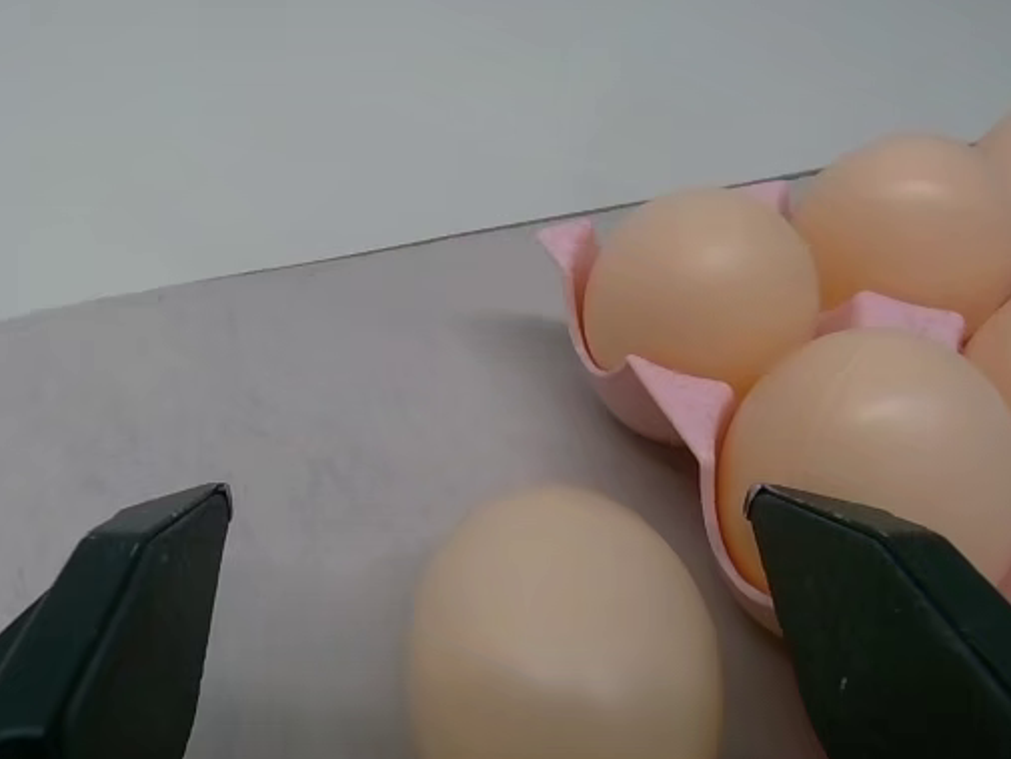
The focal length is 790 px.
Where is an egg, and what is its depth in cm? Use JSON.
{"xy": [567, 667], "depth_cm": 9.0}
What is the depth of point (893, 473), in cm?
9.5
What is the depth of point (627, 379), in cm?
12.6
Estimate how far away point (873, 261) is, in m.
0.134
